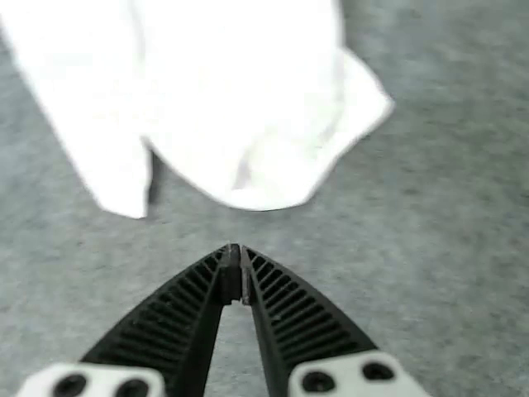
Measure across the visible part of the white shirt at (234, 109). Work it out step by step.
Actual size ≈ 20.5 cm
Opposite edges: (41, 109), (391, 109)
Size in pixels = 391 − 41 = 350 px
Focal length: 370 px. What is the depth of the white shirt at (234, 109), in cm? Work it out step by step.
Depth = focal length × actual size / size in pixels = 370 × 20.5 / 350 = 21.7 cm
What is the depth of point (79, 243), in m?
0.246
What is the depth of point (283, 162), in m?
0.227
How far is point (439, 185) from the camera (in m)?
0.229
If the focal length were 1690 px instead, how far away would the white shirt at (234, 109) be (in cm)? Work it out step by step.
Depth = focal length × actual size / size in pixels = 1690 × 20.5 / 350 = 99.0 cm
